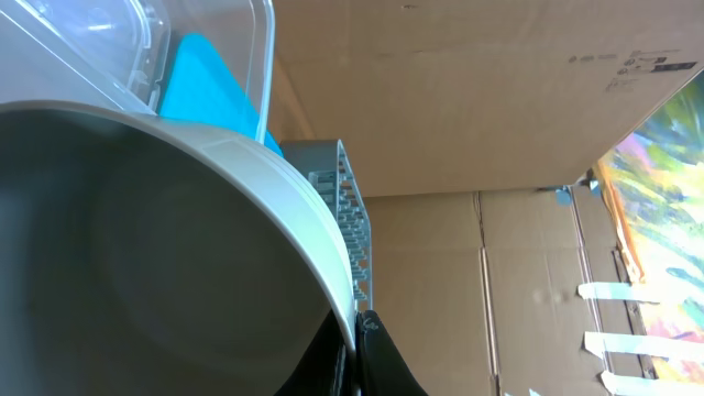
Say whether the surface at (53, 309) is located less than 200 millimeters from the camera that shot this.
yes
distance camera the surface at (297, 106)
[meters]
0.739
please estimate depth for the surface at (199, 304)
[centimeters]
13.9
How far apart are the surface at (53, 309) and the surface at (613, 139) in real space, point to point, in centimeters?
108.3
